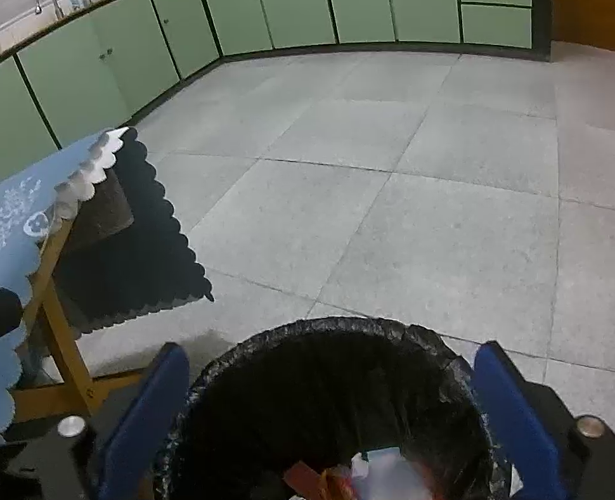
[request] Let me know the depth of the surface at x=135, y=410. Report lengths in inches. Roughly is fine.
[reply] 3
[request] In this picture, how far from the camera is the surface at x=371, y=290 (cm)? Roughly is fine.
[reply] 82
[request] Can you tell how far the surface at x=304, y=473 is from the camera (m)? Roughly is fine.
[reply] 0.49
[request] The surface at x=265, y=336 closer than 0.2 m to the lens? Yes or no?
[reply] No
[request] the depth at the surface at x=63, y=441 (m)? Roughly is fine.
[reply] 0.06
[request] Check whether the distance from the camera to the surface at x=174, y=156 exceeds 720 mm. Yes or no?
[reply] Yes
